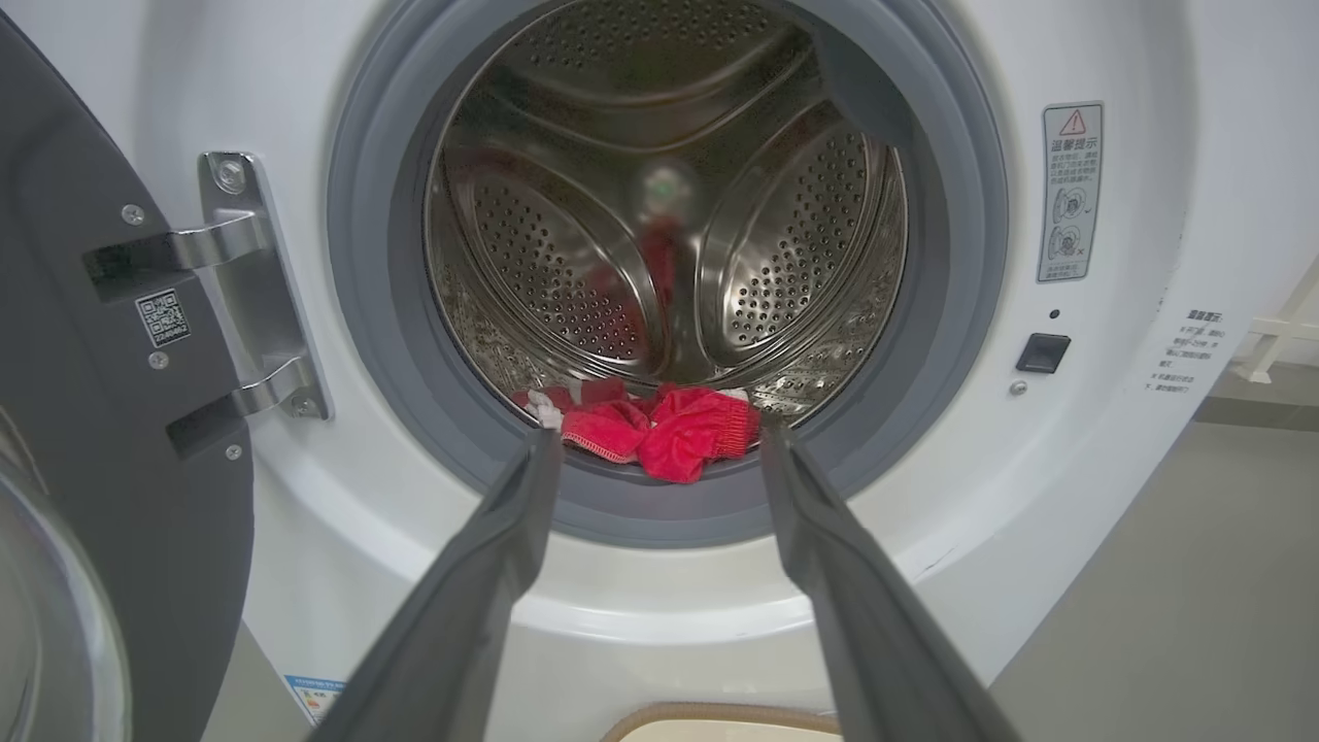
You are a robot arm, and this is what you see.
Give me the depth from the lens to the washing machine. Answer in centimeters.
The range from the camera to the washing machine is 61.2 cm.

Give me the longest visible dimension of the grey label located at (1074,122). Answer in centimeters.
Judging from the image, the grey label located at (1074,122) is about 8.2 cm long.

